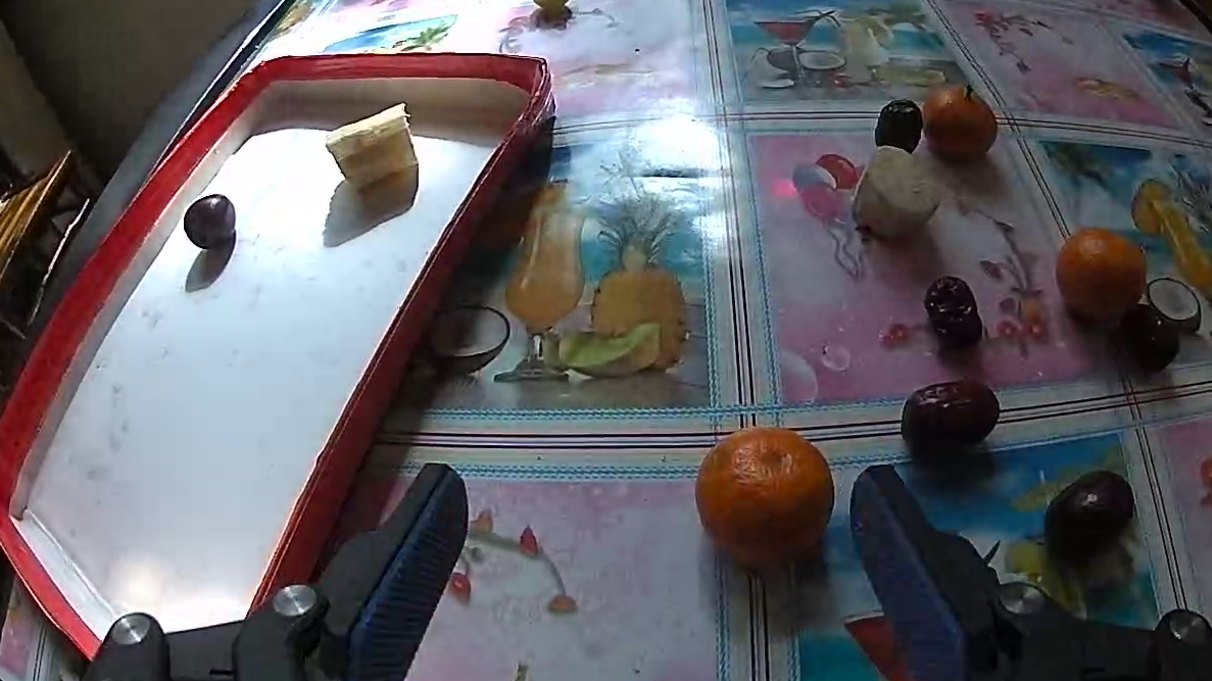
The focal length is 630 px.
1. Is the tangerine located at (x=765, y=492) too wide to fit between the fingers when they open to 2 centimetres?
Yes
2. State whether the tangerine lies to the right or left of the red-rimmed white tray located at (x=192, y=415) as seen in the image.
Right
